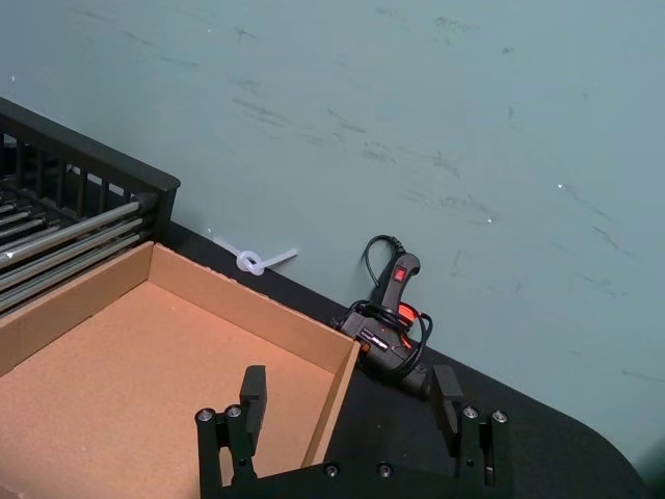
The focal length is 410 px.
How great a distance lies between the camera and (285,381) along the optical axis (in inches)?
12.67

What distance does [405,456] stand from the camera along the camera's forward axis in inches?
11.80

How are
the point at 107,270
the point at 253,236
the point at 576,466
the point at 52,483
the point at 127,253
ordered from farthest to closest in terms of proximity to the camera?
the point at 253,236 → the point at 576,466 → the point at 127,253 → the point at 107,270 → the point at 52,483

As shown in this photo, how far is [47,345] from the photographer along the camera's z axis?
0.895 ft

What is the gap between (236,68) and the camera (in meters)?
0.388

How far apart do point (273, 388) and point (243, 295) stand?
0.266 feet

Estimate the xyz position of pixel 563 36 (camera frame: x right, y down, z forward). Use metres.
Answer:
(0.171, -0.164, 0.304)

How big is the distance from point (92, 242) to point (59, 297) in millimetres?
44

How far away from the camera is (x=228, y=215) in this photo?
44.9cm

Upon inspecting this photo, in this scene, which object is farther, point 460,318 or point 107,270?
point 460,318

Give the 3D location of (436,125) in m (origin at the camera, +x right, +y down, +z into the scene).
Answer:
(0.088, -0.112, 0.351)

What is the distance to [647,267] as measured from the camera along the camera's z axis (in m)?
0.340

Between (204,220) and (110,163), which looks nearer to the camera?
(110,163)

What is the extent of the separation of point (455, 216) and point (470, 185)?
0.101 feet

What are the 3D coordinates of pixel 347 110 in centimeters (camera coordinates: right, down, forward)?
(1.1, -13.1, 36.9)

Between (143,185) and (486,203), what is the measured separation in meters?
0.296

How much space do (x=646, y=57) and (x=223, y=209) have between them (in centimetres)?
39.1

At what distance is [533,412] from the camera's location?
397 mm

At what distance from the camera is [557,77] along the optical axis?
314 millimetres

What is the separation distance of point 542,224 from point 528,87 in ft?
0.373

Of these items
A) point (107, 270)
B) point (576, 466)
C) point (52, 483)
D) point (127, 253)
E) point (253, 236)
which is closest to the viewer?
point (52, 483)

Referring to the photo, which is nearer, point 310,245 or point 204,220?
point 310,245

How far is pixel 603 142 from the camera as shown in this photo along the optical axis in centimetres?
31.9
